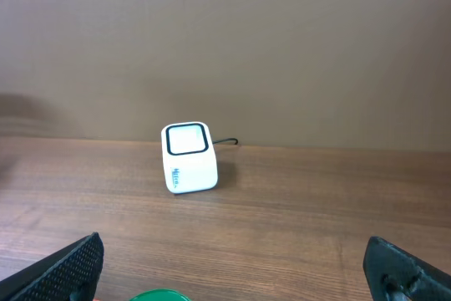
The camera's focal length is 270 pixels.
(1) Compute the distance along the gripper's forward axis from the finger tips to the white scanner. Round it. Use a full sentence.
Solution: In the pointing direction, the distance still to close between the jaws and the white scanner is 0.35 meters.
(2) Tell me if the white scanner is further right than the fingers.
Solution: No
